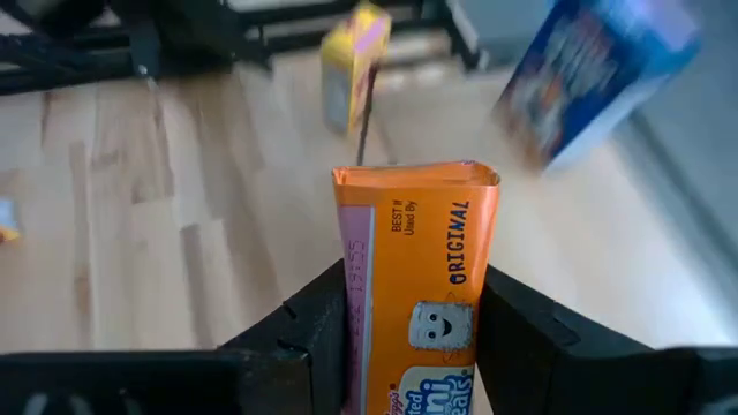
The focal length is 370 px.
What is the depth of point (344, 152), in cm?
46.4
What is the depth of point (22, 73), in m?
0.44
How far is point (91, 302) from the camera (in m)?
0.36
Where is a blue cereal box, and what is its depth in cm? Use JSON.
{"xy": [611, 47], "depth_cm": 21.0}
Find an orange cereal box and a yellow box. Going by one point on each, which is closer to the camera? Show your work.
Orange cereal box: pixel (416, 211), depth ≈ 8.1 cm
Yellow box: pixel (354, 44), depth ≈ 36.7 cm
Depths: 8.1 < 36.7
Closer to the camera: orange cereal box
